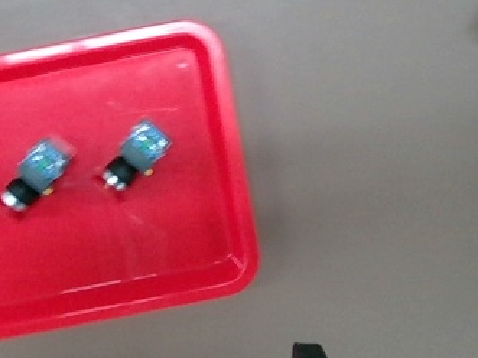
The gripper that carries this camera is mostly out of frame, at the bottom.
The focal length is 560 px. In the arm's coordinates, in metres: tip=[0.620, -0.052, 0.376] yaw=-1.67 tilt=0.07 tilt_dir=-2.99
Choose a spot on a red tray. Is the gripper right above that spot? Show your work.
Red tray: pixel (93, 253)
Spot straight below the gripper: (145, 152)
Error right in the image ≈ -0.055 m
Error up in the image ≈ -0.105 m
Image right, in the arm's axes = (cos(yaw), sin(yaw)) = (cos(-1.67), sin(-1.67)) = (-0.099, -0.995)
Image up, in the arm's axes = (-sin(yaw), cos(yaw)) = (0.995, -0.099)
Move = error right · image right + error up · image up = -0.055 · (-0.099, -0.995) + (-0.105) · (0.995, -0.099) = (-0.099, 0.065) m
New position = tip + move = (0.620, -0.052) + (-0.099, 0.065) = (0.521, 0.013) m
Length of the move = √((-0.099)² + 0.065²) = 0.118 m
Lined up (within 0.02 m)? 0.118 ≥ 0.02, so no
